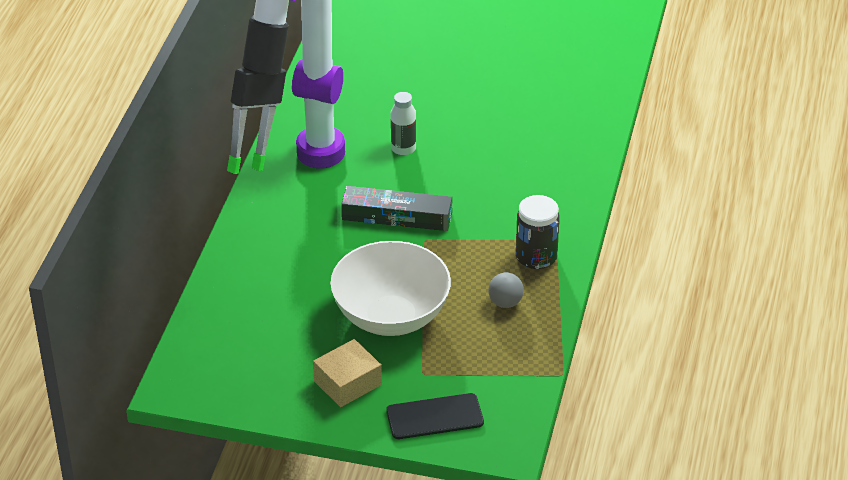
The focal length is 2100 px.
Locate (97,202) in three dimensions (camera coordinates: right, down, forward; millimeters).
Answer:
(-505, -58, 3249)

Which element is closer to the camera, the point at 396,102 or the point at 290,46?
the point at 396,102

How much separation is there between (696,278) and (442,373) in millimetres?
1448

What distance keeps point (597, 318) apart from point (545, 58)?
32.55 inches

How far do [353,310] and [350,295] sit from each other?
0.093 ft

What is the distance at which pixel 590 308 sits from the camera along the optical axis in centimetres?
453.2

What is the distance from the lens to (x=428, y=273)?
338.7 cm

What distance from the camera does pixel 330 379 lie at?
3.207 meters

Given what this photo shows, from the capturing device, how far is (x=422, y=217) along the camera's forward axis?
11.506 ft

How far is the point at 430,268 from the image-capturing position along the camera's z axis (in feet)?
11.099

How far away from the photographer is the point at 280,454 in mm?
4223

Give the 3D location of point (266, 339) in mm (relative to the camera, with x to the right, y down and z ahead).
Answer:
(-250, 158, 3331)

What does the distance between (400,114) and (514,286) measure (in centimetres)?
43.3

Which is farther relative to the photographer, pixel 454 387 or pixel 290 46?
pixel 290 46

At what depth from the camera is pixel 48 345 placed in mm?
3147

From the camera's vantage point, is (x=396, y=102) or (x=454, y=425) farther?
(x=396, y=102)

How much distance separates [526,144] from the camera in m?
3.687

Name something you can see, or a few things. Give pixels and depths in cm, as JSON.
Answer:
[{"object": "ball", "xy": [506, 290], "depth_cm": 334.3}, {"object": "bowl", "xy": [390, 287], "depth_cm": 340.6}]
